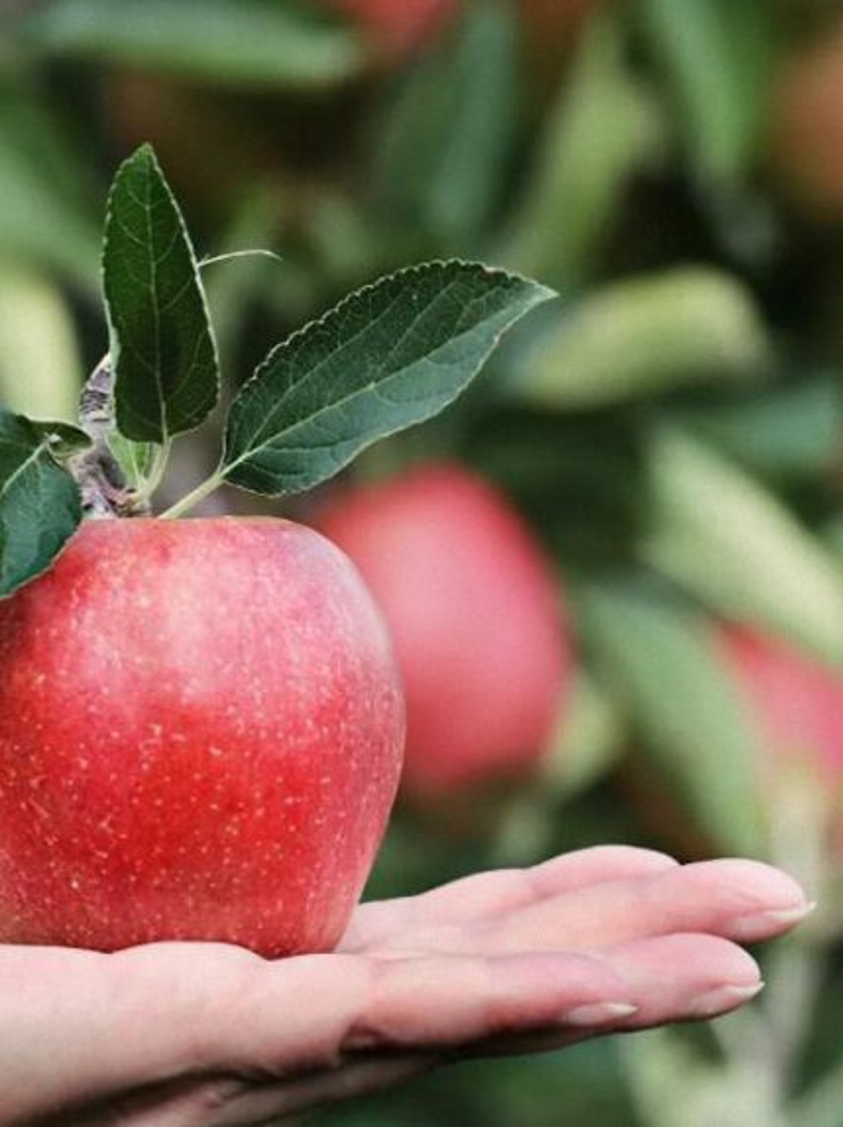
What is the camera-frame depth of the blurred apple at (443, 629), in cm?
178.2
